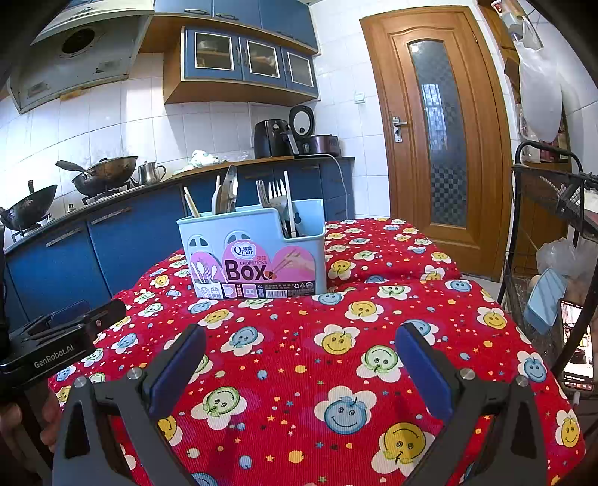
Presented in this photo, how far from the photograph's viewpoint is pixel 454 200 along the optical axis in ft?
3.878

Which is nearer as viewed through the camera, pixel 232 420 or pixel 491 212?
pixel 232 420

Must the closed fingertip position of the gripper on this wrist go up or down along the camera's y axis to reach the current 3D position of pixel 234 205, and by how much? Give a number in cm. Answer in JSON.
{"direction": "up", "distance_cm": 11.4}

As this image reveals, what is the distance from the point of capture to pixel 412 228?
0.460 metres

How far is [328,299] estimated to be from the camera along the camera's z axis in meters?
0.256

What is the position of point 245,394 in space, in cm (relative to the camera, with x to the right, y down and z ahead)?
(-4.0, 9.9, 14.4)

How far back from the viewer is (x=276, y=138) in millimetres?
1247

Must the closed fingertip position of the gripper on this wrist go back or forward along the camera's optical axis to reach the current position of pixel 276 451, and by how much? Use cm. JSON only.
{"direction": "back", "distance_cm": 2.9}

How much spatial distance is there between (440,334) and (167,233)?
2.759 ft

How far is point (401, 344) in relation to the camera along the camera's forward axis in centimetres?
10.1

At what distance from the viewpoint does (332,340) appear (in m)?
0.191

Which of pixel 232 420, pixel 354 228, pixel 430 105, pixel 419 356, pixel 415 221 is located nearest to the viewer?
pixel 419 356

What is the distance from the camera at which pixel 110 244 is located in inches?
22.33

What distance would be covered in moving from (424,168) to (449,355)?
143.9cm

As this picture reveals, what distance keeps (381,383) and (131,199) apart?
2.714 ft

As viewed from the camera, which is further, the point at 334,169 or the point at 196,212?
the point at 334,169

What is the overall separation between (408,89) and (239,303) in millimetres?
1585

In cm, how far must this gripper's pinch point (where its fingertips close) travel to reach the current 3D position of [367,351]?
7.8

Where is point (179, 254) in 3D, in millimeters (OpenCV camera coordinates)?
(-283, -12, 485)

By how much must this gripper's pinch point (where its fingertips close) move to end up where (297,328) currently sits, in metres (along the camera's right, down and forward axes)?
(-0.003, 0.028, 0.081)

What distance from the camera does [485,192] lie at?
1.018m

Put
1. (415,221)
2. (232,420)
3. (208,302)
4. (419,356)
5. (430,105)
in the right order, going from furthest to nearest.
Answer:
(415,221), (430,105), (208,302), (232,420), (419,356)

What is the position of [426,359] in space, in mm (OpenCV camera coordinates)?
(50, 40, 75)

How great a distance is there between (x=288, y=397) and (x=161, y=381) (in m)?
0.102

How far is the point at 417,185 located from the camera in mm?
1303

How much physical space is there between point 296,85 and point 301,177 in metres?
0.788

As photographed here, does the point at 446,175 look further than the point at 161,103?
Yes
